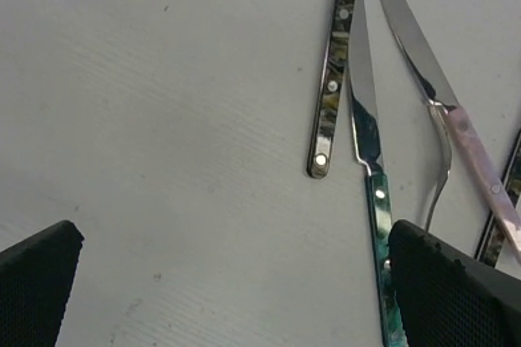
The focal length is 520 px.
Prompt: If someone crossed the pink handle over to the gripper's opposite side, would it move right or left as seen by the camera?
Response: left

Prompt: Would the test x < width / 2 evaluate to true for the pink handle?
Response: no

